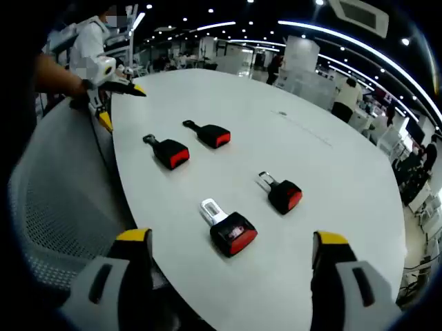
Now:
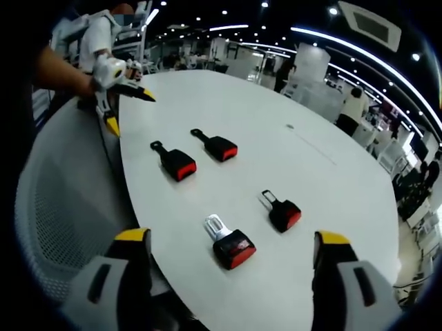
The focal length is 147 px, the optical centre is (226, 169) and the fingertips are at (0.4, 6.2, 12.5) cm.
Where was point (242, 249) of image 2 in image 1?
[241, 234]
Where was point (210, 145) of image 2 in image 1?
[203, 133]
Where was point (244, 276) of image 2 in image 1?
[244, 263]
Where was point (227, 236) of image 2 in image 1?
[225, 220]
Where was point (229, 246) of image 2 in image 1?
[227, 231]
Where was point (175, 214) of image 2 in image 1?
[169, 202]
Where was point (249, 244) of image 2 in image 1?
[249, 227]
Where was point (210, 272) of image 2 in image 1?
[209, 262]
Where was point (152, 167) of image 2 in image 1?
[146, 160]
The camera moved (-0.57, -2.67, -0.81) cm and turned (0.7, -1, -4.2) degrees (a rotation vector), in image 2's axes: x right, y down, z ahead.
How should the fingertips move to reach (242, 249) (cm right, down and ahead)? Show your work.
Same point in image 1: (241, 234)
Lens distortion: too large to triangulate
Depth ≈ 17.3 cm
Right of the camera ≈ 2.1 cm
Down from the camera ≈ 10.8 cm
From the fingertips = (right, down, depth) − fingertips = (2.1, 10.8, 17.3) − (0.4, 6.2, 12.5) = (1.7, 4.6, 4.8) cm
Is that point where the fingertips would close? no
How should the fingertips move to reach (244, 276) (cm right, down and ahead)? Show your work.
Same point in image 1: (244, 263)
Lens distortion: too large to triangulate
Depth ≈ 16.7 cm
Right of the camera ≈ 2.6 cm
Down from the camera ≈ 15.5 cm
From the fingertips = (right, down, depth) − fingertips = (2.6, 15.5, 16.7) − (0.4, 6.2, 12.5) = (2.2, 9.3, 4.2) cm
Is that point where the fingertips would close? no
